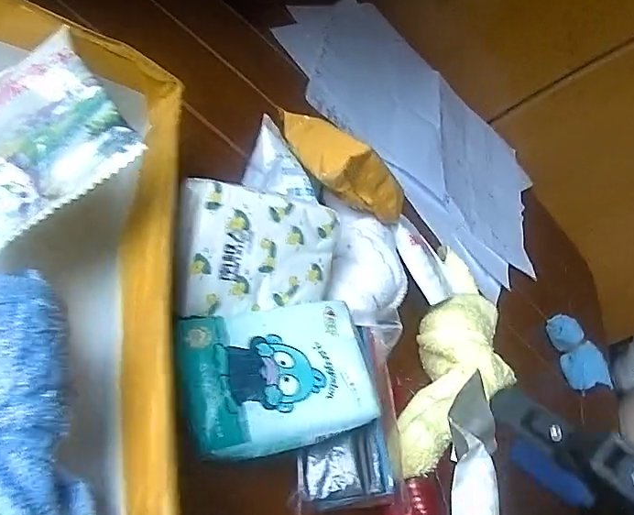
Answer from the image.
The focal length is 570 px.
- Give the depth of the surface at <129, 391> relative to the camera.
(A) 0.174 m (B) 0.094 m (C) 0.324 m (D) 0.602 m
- (A) 0.174 m
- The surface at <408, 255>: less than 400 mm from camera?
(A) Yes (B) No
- (A) Yes
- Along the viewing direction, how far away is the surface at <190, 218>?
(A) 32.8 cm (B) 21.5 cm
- (B) 21.5 cm
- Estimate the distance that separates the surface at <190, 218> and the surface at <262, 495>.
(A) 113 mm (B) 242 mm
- (A) 113 mm
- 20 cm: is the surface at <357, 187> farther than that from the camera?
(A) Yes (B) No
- (A) Yes
